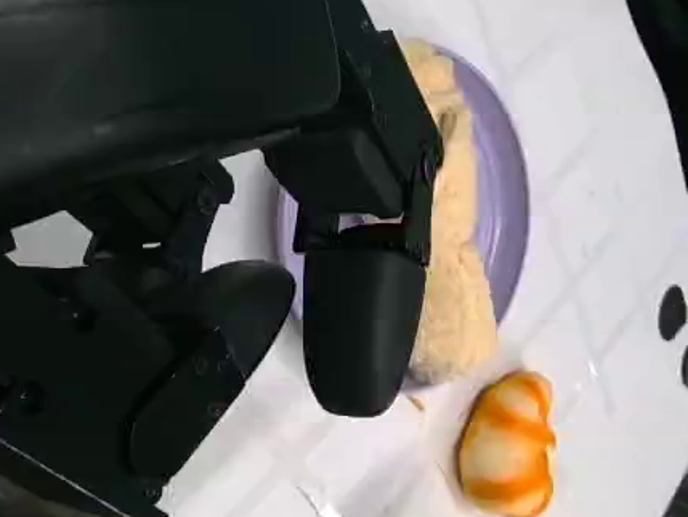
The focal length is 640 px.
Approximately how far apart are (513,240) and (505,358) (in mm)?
93

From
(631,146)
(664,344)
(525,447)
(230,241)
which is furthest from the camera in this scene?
(664,344)

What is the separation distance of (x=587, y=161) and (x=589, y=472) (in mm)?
274

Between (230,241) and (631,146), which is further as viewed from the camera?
(631,146)

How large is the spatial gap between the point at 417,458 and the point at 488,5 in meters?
0.30

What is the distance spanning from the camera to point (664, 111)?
0.58m

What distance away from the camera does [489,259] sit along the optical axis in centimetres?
42.6

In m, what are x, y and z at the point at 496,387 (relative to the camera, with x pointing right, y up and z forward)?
(0.108, -0.092, 0.445)

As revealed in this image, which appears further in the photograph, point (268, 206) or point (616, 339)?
point (616, 339)

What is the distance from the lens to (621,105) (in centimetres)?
53.3

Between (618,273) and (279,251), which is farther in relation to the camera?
(618,273)

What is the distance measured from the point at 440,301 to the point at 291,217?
8.9 cm

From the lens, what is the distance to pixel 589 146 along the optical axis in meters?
0.51

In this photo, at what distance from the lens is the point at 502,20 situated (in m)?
0.43

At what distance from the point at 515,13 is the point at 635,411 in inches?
15.40

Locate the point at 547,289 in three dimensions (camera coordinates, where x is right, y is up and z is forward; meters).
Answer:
(0.158, -0.024, 0.488)

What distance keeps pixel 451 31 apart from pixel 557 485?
0.37 m

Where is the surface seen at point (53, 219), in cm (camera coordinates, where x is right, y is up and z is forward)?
(-12.0, 1.6, 26.2)

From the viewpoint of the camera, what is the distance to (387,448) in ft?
1.29

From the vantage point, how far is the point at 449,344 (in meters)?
0.34

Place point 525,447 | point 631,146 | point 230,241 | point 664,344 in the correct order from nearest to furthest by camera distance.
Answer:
1. point 230,241
2. point 525,447
3. point 631,146
4. point 664,344

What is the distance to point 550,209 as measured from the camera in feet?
1.58

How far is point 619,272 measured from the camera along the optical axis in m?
0.56
